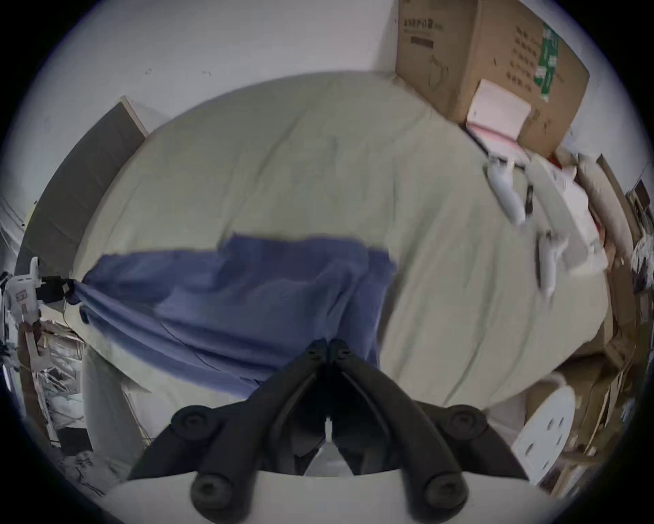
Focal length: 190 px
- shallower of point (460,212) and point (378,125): point (460,212)
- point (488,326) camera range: 16.8 cm
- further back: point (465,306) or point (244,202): point (244,202)
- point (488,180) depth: 26.0 cm
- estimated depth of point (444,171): 26.9 cm
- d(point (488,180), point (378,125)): 24.9 cm
